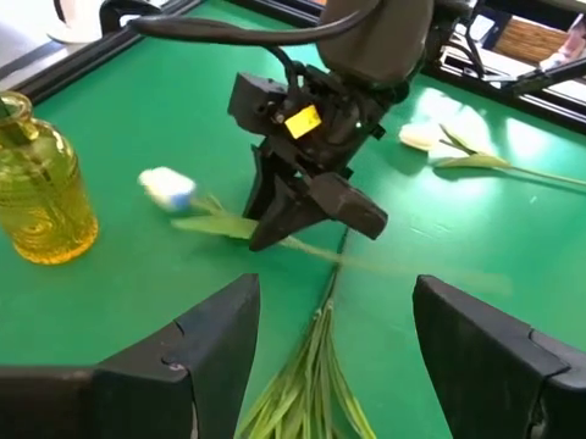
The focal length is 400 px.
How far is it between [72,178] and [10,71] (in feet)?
6.43

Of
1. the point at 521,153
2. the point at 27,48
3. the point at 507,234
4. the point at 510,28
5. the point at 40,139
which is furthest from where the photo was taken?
the point at 510,28

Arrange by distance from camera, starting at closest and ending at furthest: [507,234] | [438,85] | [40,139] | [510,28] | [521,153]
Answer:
[40,139]
[507,234]
[521,153]
[438,85]
[510,28]

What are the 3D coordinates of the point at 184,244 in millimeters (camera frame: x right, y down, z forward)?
(-95, 22, 346)

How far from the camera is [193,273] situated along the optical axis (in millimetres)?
330

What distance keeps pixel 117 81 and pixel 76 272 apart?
0.26 meters

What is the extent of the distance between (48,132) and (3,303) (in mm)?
133

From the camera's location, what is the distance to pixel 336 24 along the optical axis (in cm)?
22.0

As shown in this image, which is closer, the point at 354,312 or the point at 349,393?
the point at 349,393

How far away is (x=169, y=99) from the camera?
0.46m

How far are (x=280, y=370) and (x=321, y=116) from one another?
187mm

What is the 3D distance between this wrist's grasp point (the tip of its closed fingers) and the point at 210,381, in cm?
4.7

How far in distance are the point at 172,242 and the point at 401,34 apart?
241 millimetres

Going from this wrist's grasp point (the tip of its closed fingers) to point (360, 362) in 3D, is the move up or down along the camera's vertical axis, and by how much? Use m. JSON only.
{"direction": "down", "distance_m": 0.092}

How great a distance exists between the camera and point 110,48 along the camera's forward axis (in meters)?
0.49

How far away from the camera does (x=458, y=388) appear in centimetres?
7.5

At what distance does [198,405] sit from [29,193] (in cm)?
25.3

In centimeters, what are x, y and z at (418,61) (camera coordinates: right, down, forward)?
(7.3, -9.2, 23.0)

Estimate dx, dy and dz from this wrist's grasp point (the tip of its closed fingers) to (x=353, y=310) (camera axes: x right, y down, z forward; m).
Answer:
(0.041, 0.057, 0.224)

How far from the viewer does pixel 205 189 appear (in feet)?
1.27

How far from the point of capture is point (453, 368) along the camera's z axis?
7.7 centimetres

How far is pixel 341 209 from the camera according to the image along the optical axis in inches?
10.35

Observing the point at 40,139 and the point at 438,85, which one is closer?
the point at 40,139

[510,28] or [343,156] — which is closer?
[343,156]

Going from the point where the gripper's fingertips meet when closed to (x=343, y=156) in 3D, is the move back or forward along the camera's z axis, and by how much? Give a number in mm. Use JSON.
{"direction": "forward", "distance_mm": 186}

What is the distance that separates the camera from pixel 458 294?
0.09 meters

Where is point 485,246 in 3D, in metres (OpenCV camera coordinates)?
(0.198, 0.028, 0.407)
